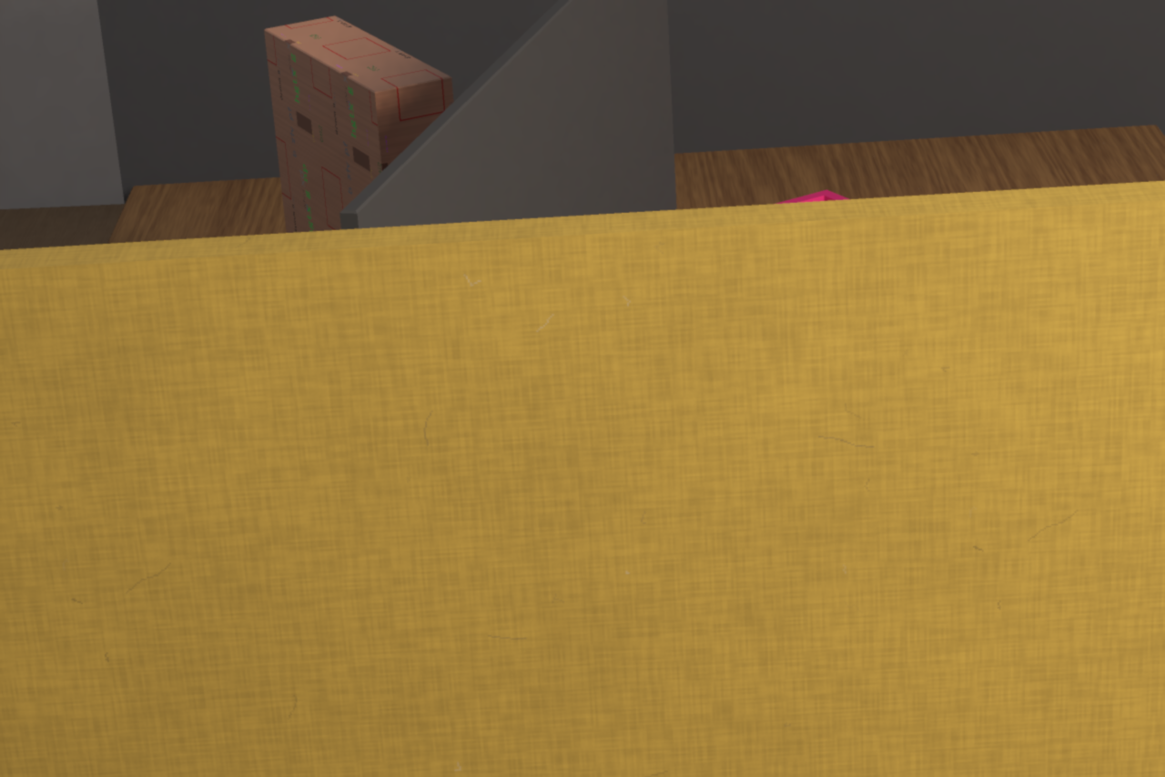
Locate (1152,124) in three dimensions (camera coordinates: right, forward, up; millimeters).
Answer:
(579, 2616, 269)

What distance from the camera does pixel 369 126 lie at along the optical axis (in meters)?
1.763

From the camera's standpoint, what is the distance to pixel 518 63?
1.309m

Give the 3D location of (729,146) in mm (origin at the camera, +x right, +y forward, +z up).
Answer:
(150, 2618, 247)

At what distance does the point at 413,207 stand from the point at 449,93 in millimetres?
615

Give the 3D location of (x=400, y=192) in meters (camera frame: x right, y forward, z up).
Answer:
(-0.081, 1.147, 0.087)

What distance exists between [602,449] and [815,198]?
135.0 centimetres

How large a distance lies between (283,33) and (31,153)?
3.725 m

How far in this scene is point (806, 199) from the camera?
2.242 m

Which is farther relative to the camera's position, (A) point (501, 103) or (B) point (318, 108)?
(B) point (318, 108)

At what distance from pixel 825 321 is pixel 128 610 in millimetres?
276

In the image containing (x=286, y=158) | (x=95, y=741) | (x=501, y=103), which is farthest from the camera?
(x=286, y=158)

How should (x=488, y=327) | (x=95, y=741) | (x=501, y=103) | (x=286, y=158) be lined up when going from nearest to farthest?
1. (x=488, y=327)
2. (x=95, y=741)
3. (x=501, y=103)
4. (x=286, y=158)

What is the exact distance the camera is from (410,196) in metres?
1.160

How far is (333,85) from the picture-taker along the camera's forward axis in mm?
1807

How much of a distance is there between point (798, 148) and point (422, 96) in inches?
36.04

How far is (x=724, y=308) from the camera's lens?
903 mm

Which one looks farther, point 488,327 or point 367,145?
point 367,145

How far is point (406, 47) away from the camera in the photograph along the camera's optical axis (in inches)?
101.30

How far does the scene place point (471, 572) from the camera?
0.942 meters

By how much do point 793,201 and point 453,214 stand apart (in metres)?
1.051

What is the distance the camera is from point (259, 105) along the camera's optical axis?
2594mm
